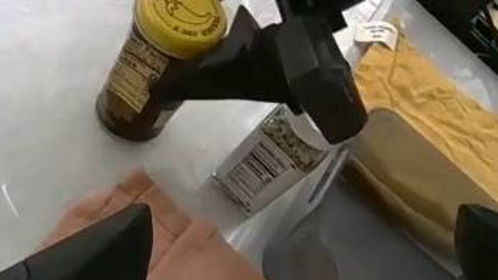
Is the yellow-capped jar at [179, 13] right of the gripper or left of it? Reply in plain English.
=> Compared with the jaws, the yellow-capped jar at [179, 13] is off to the left.
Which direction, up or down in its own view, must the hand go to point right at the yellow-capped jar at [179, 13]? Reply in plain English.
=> In this camera frame, the fingers aim at the yellow-capped jar at [179, 13] once they move up.
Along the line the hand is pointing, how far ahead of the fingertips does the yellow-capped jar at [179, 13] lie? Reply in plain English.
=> The forward offset of the yellow-capped jar at [179, 13] from the gripper's fingertips along the tool axis is 6.1 inches.
